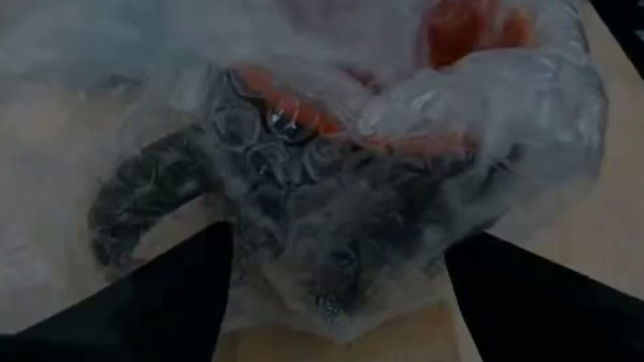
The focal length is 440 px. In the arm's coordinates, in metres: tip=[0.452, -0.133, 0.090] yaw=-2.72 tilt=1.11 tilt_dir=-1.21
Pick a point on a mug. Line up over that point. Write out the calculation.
Mug: pixel (307, 189)
Going straight down, the gripper lands at: (337, 242)
Offset right in the picture ≈ -0.010 m
Offset up in the picture ≈ -0.001 m
Picture right, in the arm's axes = (cos(yaw), sin(yaw)) = (cos(-2.72), sin(-2.72)) = (-0.912, -0.409)
Picture up, in the arm's axes = (-sin(yaw), cos(yaw)) = (0.409, -0.912)
Move = offset right × picture right + offset up × picture up = -0.010 × (-0.912, -0.409) + (-0.001) × (0.409, -0.912) = (0.009, 0.005) m
Goal = tip + move = (0.452, -0.133) + (0.009, 0.005) = (0.461, -0.128) m
Length of the move = √(0.009² + 0.005²) = 0.010 m
Lined up already (within 0.02 m)? 0.010 < 0.02, so yes
